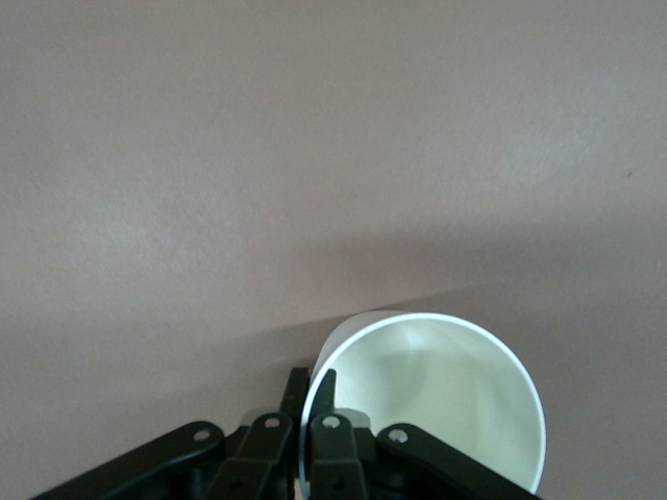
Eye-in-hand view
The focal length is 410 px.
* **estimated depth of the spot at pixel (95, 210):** 19.7cm
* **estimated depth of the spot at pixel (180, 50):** 19.6cm
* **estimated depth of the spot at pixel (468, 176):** 20.4cm
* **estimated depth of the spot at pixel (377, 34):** 20.0cm
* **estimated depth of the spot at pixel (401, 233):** 20.4cm
